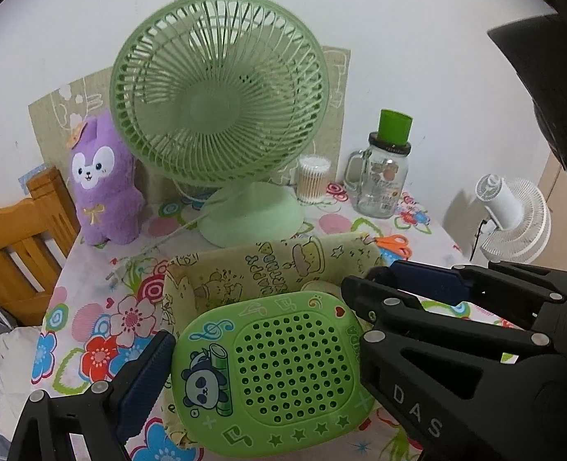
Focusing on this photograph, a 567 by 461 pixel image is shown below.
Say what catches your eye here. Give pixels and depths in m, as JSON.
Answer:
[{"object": "green panda-print speaker", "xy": [270, 376], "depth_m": 0.093}, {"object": "yellow cartoon-print box", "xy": [270, 265], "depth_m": 0.237}]

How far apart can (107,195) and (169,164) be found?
0.164 m

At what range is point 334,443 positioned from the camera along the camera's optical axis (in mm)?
166

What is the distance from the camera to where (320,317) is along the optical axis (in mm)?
112

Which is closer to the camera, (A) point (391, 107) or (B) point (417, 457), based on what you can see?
(B) point (417, 457)

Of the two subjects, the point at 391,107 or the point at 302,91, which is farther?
the point at 391,107

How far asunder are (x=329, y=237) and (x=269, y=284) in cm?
7.6

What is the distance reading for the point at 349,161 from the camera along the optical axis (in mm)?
494

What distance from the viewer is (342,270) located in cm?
26.4

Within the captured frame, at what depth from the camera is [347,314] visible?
0.373 feet

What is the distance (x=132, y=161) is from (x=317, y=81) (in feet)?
0.983

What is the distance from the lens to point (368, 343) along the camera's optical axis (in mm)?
72

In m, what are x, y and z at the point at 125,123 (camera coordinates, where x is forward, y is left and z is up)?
(0.207, 0.158, 0.116)

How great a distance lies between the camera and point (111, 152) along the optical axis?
31.0 cm

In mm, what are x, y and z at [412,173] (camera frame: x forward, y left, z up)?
(580, -328, 155)

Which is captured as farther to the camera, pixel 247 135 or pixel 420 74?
pixel 420 74

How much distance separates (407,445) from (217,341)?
0.227m

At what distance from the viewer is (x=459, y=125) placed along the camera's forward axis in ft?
1.669
